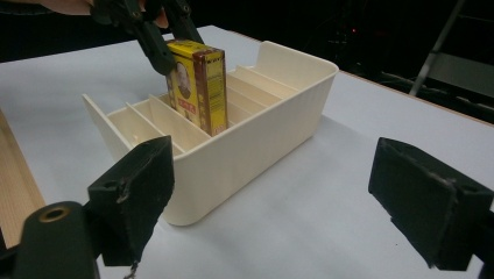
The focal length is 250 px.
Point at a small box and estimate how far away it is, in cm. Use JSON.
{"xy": [196, 80], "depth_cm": 20.7}
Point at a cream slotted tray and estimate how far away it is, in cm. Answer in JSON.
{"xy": [279, 88], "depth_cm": 30.5}
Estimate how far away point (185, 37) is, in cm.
23.5
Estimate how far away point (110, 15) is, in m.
0.210
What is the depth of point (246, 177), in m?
0.244
